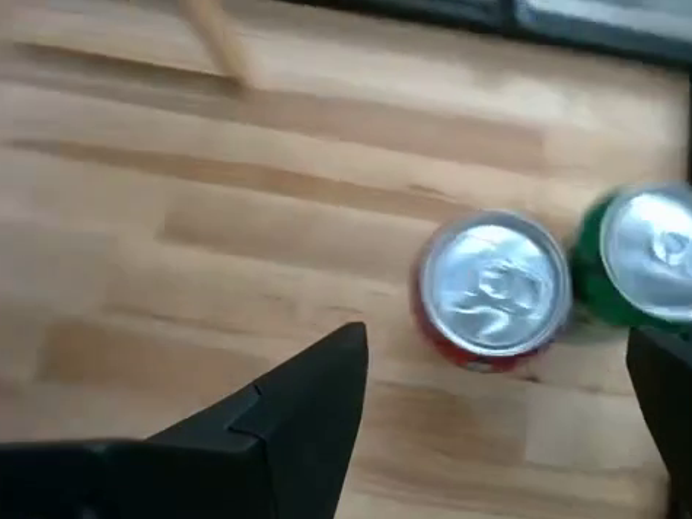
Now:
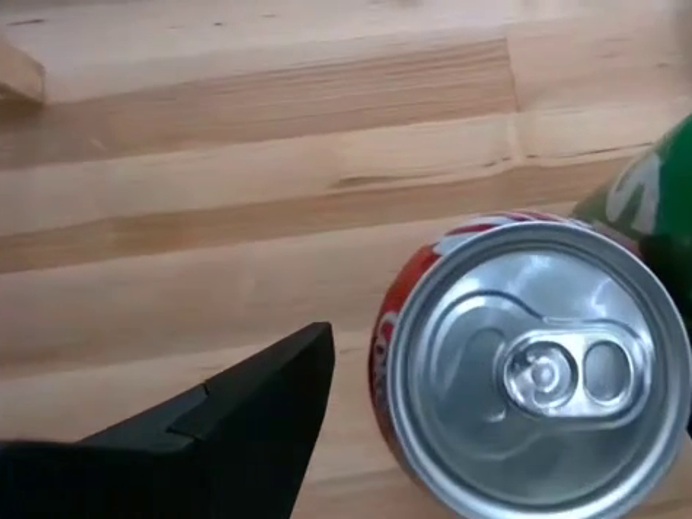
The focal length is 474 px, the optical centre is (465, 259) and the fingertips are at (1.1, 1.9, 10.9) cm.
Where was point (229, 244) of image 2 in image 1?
[328, 203]
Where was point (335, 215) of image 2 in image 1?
[399, 205]
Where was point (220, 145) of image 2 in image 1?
[344, 141]
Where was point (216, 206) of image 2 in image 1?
[328, 177]
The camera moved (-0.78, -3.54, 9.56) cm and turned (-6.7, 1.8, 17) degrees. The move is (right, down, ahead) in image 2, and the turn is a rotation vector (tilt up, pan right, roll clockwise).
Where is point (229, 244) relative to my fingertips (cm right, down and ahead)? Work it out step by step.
In image 1: (328, 203)
Lens distortion: small
Corrected for the turn = (328, 203) rotated by (6.7, -1.8, -17) degrees = (291, 192)
Parallax in x = 291 - 229 = 62 px
Pixels from centre = 291 - 465 = -174 px
Depth = (focal length × move right - pixels from centre × move ahead) / parallax = (474 × (-0.78) - (-174) × 9.56) / 62 = (-369.72 - (-1663.44)) / 62 = 1293.72 / 62 = 20.9 cm
Right of the camera = (x - centre x) × depth / focal length = (229 - 465) × 20.9 / 474 = -10.4 cm
Down from the camera = (y - centre y) × depth / focal length = (244 - 259) × 20.9 / 474 = -0.7 cm
Offset = (right, down, depth) - fingertips = (-10.4, -0.7, 20.9) - (1.1, 1.9, 10.9) = (-11.5, -2.6, 10.0) cm
If I closed now, would that point be between the fingertips? no
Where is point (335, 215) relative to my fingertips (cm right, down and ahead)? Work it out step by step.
In image 1: (399, 205)
Lens distortion: small
Corrected for the turn = (399, 205) rotated by (6.7, -1.8, -17) degrees = (361, 173)
Parallax in y = 173 - 215 = -42 px
Pixels from centre = 173 - 259 = -86 px
Depth = (focal length × move down - pixels from centre × move ahead) / parallax = (474 × (-3.54) - (-86) × 9.56) / (-42) = (-1677.96 - (-822.16)) / (-42) = -855.8 / (-42) = 20.4 cm
Right of the camera = (x - centre x) × depth / focal length = (335 - 465) × 20.4 / 474 = -5.6 cm
Down from the camera = (y - centre y) × depth / focal length = (215 - 259) × 20.4 / 474 = -1.9 cm
Offset = (right, down, depth) - fingertips = (-5.6, -1.9, 20.4) - (1.1, 1.9, 10.9) = (-6.7, -3.8, 9.5) cm
If I closed now, would that point be between the fingertips? no
